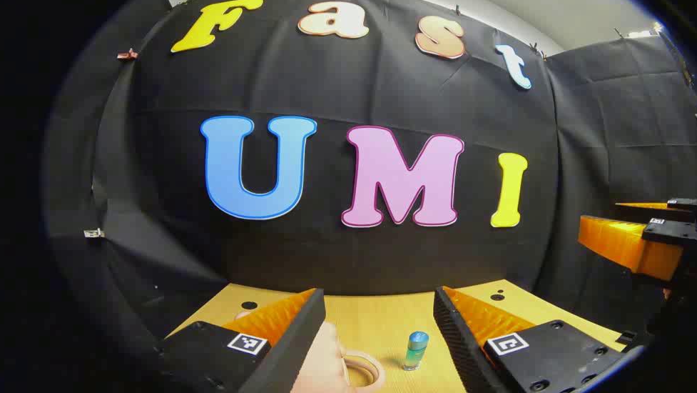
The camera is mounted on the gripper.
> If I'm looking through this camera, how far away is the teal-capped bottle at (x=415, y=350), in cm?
33.7 centimetres
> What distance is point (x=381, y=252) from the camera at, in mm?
687 millimetres
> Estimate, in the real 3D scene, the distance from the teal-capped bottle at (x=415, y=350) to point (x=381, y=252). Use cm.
37.9 centimetres
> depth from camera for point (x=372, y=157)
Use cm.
63.5 centimetres
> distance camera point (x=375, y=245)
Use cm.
68.0 centimetres
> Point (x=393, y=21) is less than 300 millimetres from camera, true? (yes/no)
No
